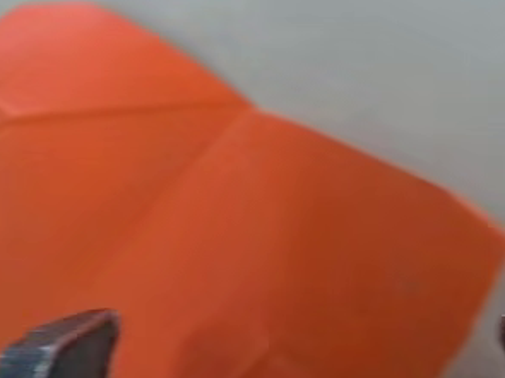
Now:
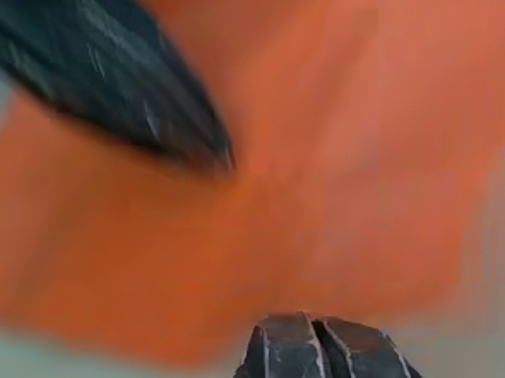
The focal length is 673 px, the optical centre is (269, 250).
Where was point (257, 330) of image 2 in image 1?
on the gripper
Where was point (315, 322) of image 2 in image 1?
on the gripper
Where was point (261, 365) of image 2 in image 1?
on the gripper
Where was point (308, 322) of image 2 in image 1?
on the gripper
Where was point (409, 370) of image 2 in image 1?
on the gripper
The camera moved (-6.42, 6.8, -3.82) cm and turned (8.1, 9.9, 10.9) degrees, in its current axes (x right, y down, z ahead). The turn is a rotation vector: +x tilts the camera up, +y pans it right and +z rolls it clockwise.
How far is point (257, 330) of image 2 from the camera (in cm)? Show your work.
Same point in image 1: it moves with the camera, so can't triangulate
Depth: about 8.3 cm
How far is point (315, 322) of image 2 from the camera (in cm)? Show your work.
Same point in image 1: it moves with the camera, so can't triangulate
Depth: about 8.8 cm
